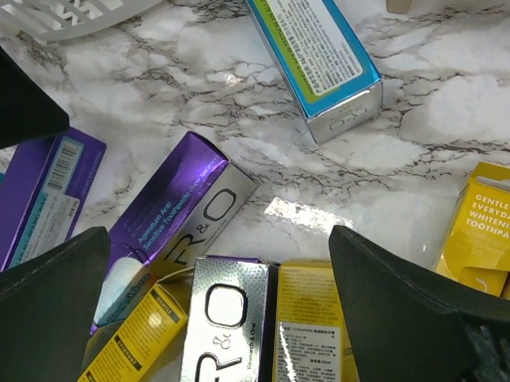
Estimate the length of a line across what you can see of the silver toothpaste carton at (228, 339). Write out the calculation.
Actual span ~ 4.9 cm
Edge pixels: (187, 337), (272, 343)
Span in the image = sqrt((272 - 187)**2 + (343 - 337)**2) = 85 px
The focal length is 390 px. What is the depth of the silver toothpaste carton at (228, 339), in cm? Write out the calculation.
Depth = focal length * actual span / span in the image = 390 * 4.9 / 85 = 22.5 cm
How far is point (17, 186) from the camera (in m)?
0.297
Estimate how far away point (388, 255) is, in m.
0.110
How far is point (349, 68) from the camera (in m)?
0.226
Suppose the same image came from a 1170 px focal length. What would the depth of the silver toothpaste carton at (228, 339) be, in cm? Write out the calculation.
Depth = focal length * actual span / span in the image = 1170 * 4.9 / 85 = 67.4 cm
